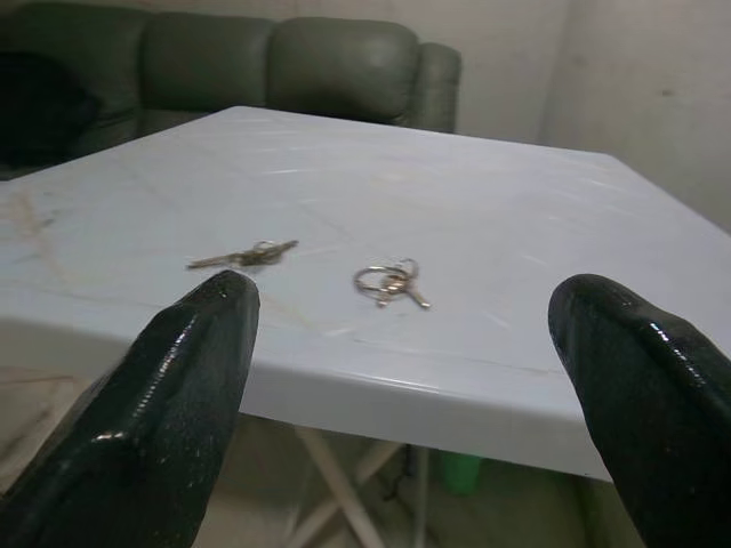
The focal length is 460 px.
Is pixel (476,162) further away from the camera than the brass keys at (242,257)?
Yes

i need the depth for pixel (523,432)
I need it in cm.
24.9 cm

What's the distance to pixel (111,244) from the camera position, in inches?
14.6 in

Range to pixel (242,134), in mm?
823 mm

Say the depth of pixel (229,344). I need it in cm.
8.2 cm

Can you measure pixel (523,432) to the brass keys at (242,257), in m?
0.234 m

